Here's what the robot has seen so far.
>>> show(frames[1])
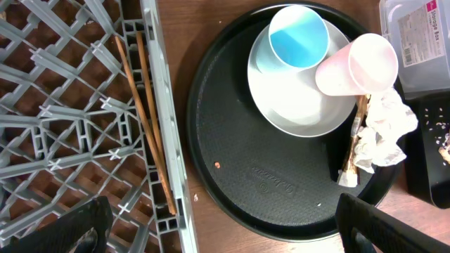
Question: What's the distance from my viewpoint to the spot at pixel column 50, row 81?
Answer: approx. 294 mm

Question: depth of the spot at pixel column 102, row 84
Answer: approx. 289 mm

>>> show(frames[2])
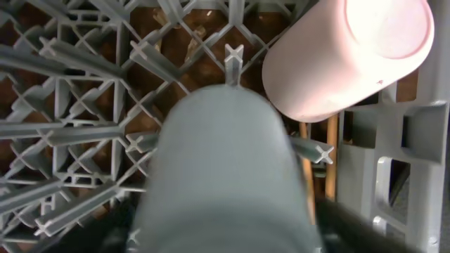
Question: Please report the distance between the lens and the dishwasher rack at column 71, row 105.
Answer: approx. 217 mm

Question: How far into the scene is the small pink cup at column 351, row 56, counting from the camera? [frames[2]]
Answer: approx. 109 mm

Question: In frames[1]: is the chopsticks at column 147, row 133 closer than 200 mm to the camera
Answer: no

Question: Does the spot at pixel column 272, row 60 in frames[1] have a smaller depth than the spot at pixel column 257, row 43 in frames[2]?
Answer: no

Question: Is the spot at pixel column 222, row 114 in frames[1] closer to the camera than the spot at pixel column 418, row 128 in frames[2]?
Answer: no

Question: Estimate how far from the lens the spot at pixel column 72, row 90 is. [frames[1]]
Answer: approx. 297 mm

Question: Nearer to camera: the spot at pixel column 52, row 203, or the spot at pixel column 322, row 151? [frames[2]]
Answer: the spot at pixel column 322, row 151

